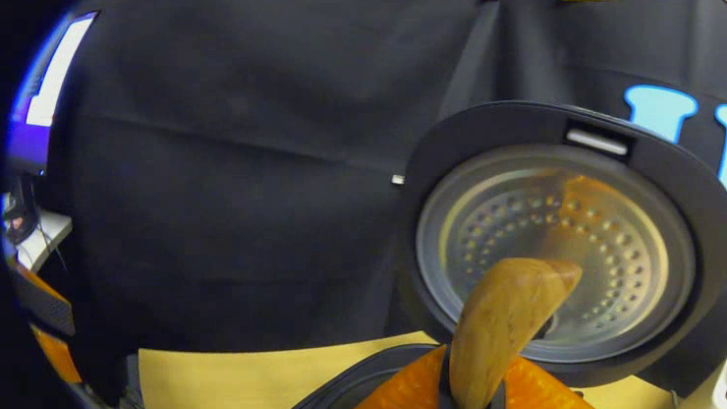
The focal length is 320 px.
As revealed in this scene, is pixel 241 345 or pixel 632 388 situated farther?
pixel 241 345

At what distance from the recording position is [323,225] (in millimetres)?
1075

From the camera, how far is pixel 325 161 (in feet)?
3.294

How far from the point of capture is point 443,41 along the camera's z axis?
80.7cm

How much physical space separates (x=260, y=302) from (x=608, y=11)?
1403 millimetres

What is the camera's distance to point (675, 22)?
30.7 centimetres

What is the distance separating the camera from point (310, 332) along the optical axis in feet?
3.764

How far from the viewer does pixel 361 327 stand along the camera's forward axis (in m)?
1.148

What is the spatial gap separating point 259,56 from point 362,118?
0.408m

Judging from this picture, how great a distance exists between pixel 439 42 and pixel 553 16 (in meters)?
0.350

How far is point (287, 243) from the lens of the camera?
3.379ft

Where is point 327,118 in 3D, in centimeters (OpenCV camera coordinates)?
(-12.5, -29.6, 95.5)

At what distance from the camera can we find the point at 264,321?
1.057 metres

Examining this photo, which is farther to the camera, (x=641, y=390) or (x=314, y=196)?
(x=314, y=196)

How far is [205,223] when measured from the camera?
887 mm

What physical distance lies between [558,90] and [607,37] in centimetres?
20.1

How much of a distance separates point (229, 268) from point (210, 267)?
0.219 feet

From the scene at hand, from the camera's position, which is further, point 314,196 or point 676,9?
point 314,196

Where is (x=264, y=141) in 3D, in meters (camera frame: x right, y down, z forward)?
(-0.306, -0.206, 0.901)

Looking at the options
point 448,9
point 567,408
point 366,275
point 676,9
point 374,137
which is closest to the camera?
point 567,408

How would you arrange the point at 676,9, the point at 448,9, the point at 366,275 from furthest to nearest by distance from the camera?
the point at 366,275 → the point at 448,9 → the point at 676,9

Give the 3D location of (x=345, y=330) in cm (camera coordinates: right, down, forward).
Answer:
(-10.3, 55.4, 116.7)

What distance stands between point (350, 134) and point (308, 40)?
1.207ft
